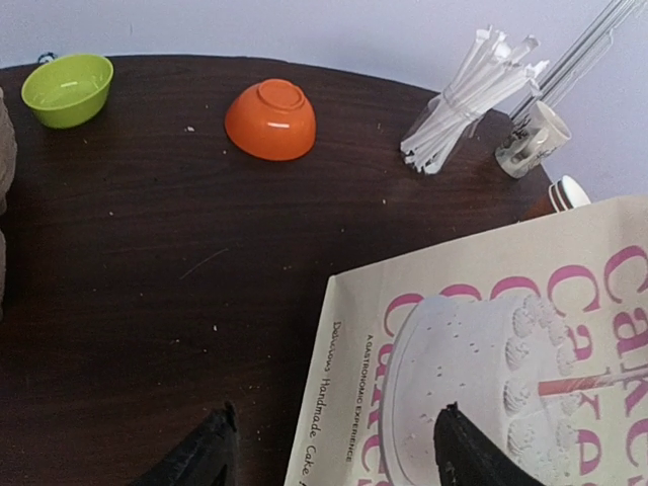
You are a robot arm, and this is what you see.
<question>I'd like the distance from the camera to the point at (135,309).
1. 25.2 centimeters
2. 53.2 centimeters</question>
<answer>1</answer>
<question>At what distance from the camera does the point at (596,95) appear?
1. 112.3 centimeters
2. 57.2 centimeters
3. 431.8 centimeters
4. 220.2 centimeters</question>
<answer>2</answer>
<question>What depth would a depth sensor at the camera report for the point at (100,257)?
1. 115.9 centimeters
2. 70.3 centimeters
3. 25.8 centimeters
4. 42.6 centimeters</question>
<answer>3</answer>
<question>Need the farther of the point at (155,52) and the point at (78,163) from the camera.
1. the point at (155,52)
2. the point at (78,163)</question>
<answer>1</answer>
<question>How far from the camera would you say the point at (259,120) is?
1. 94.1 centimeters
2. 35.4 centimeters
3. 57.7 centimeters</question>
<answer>2</answer>
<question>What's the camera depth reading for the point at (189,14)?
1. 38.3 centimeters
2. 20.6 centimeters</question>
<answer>1</answer>
